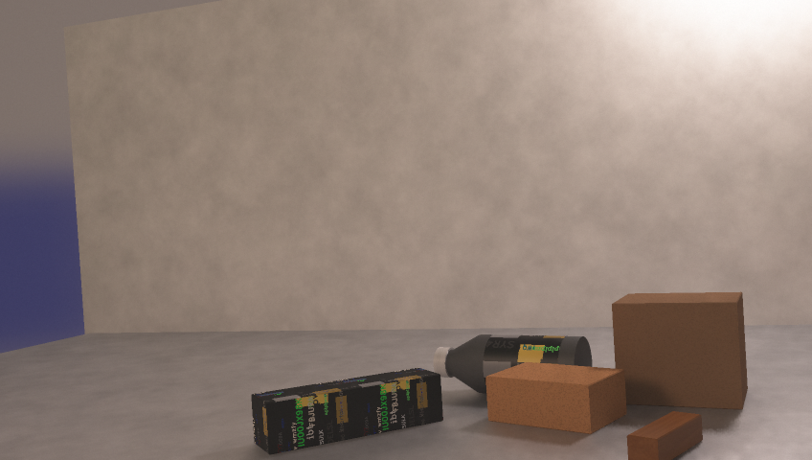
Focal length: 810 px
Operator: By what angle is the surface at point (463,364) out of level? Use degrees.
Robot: 83°
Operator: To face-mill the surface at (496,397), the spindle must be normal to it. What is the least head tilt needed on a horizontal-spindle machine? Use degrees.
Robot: 0°
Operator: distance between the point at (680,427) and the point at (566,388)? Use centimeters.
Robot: 10cm
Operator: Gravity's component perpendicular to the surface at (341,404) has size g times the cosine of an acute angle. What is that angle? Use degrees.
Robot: 90°
